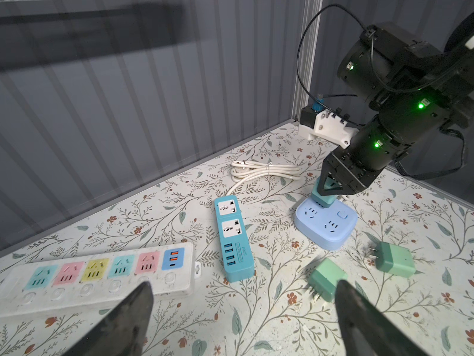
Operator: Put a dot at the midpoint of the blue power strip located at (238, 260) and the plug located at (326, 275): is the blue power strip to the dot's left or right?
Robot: left
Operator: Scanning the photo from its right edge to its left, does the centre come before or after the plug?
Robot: after
